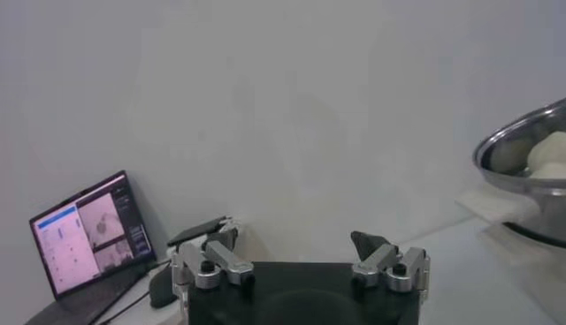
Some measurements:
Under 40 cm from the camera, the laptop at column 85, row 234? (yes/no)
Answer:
no
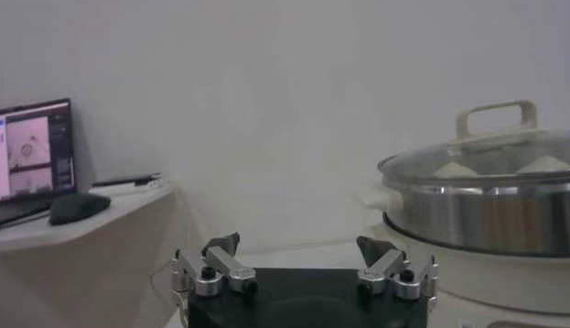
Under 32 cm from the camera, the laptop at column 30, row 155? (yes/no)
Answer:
no
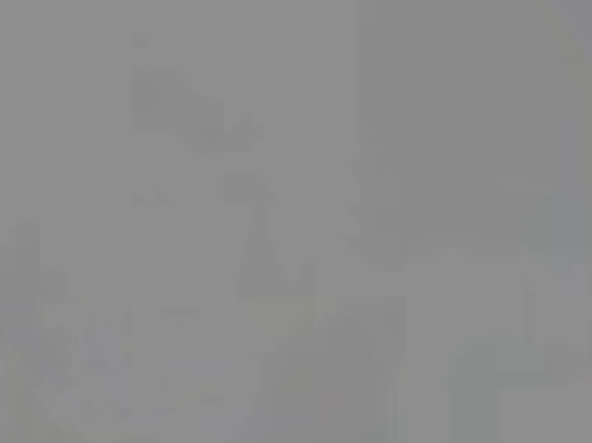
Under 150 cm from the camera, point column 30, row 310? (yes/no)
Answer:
yes
